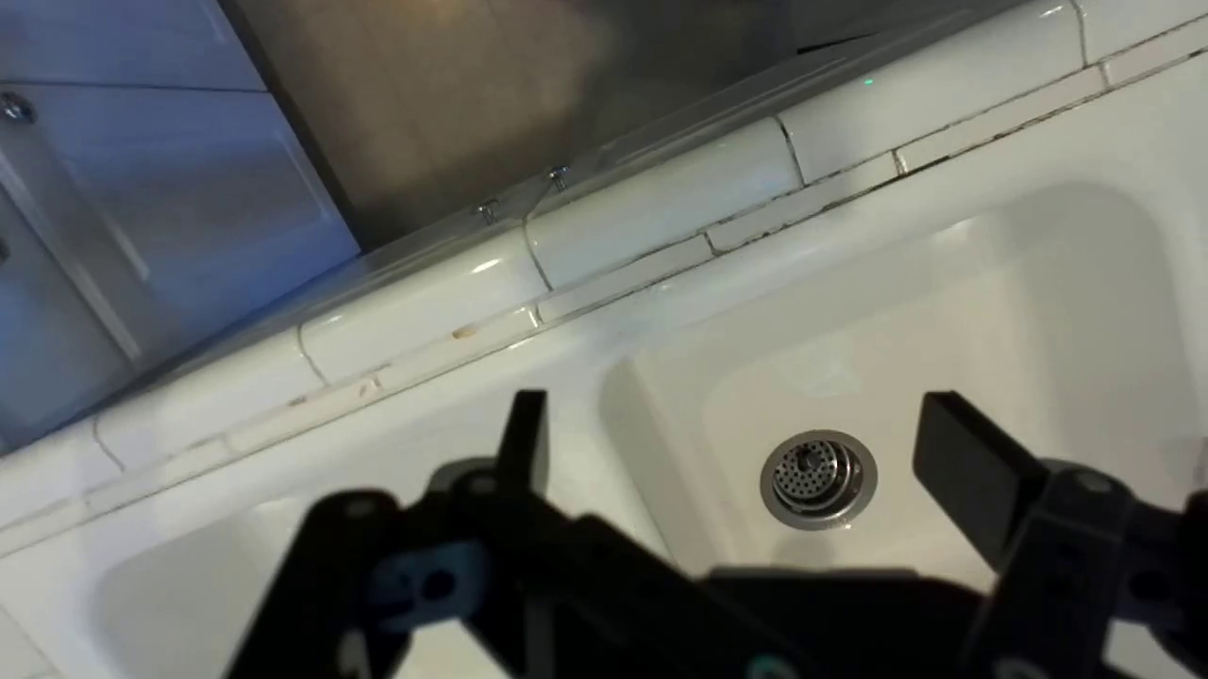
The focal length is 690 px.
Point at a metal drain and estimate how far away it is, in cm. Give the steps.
Position in the image: (819, 468)
Opposite edges: (760, 480), (876, 480)
Span in pixels = 876 - 760 = 116 px
True span ≈ 11.4 cm
Depth = focal length * true span / span in pixels = 690 * 11.4 / 116 = 67.8 cm
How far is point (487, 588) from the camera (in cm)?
11.7
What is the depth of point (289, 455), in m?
0.43
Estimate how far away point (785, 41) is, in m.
1.03
